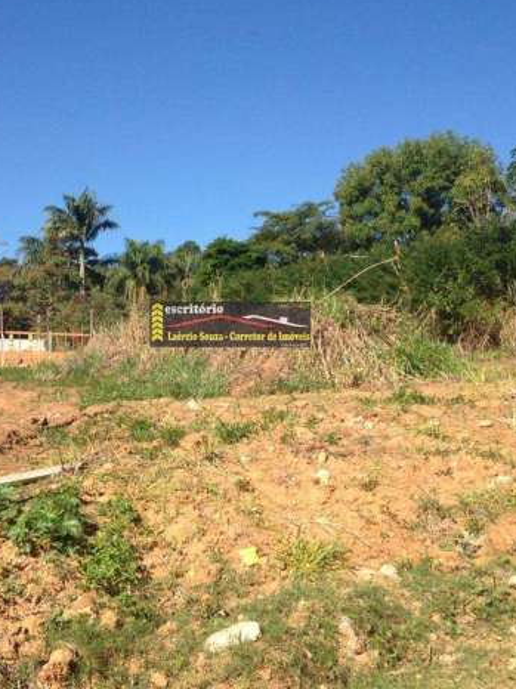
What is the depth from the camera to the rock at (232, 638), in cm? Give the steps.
Opposite edges: (203, 644), (260, 627)
True span parallel to the image plane ≈ 27.4 cm
Span in the image = √((260 - 203)² + (644 - 627)²) = 59 px
Focal length ≈ 750 px
Depth = focal length · true span / span in the image = 750 · 27.4 / 59 = 348.3 cm
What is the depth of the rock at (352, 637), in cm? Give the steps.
Opposite edges: (345, 615), (354, 659)
True span parallel to the image plane ≈ 20.5 cm
Span in the image = √((354 - 345)² + (659 - 615)²) = 45 px
Depth = focal length · true span / span in the image = 750 · 20.5 / 45 = 341.7 cm
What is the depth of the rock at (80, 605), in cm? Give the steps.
Opposite edges: (63, 610), (93, 610)
True span parallel to the image plane ≈ 14.5 cm
Span in the image = 93 - 63 = 30 px
Depth = focal length · true span / span in the image = 750 · 14.5 / 30 = 362.5 cm
